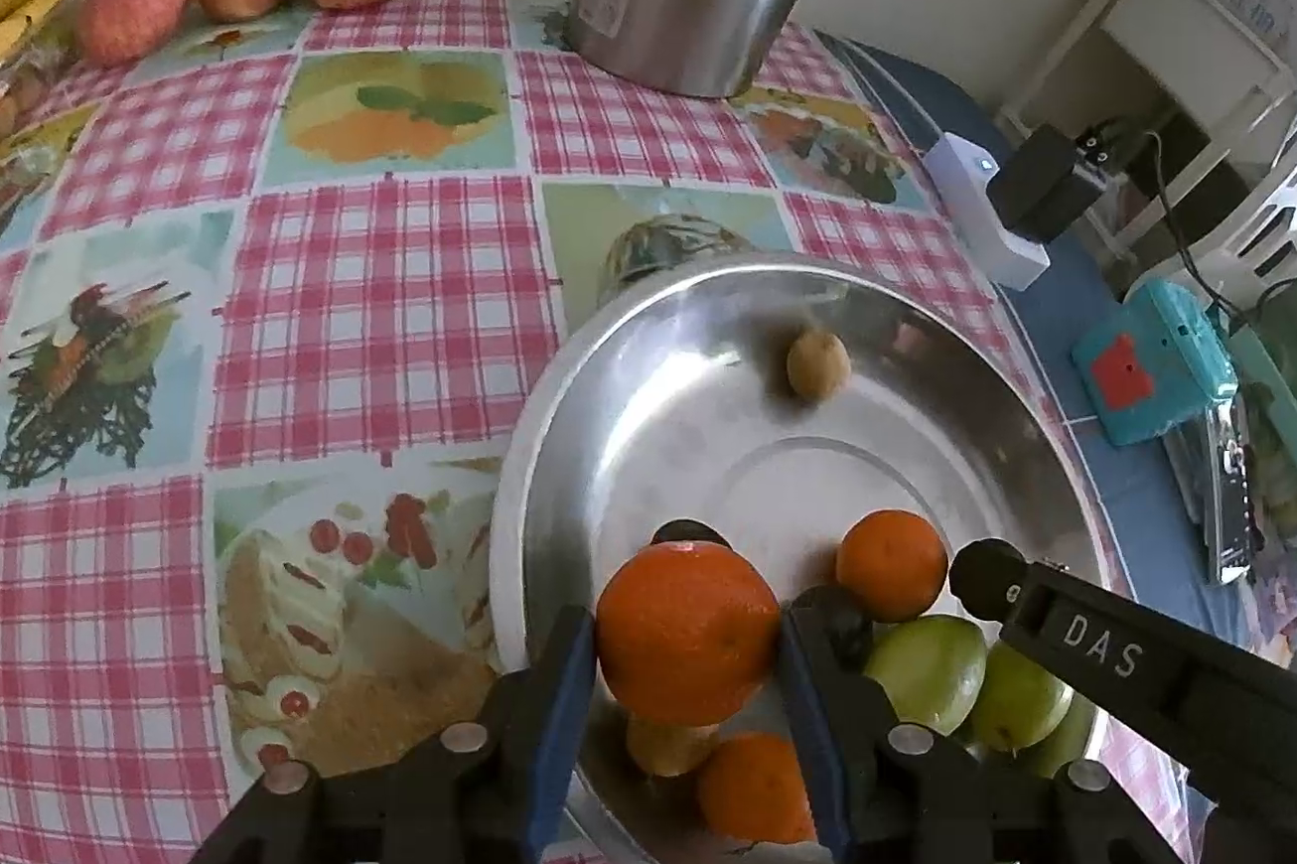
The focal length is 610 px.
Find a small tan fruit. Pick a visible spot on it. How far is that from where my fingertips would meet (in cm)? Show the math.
Where the fingertips would meet: at (679, 621), depth ≈ 13.1 cm
Small tan fruit: at (819, 361), depth ≈ 21.7 cm
Ahead = object depth − fingertip depth = 21.7 − 13.1 = 8.6 cm
Right of the fingertips ≈ 5.1 cm
Down from the fingertips ≈ -7.1 cm
Total distance = √(ahead² + right² + down²) = √(8.6² + 5.1² + (-7.1)²) = 12.3 cm
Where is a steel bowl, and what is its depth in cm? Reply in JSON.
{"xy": [561, 379], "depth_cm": 16.2}
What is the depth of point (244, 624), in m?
0.135
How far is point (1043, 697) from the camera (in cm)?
17.0
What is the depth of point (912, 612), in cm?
17.8
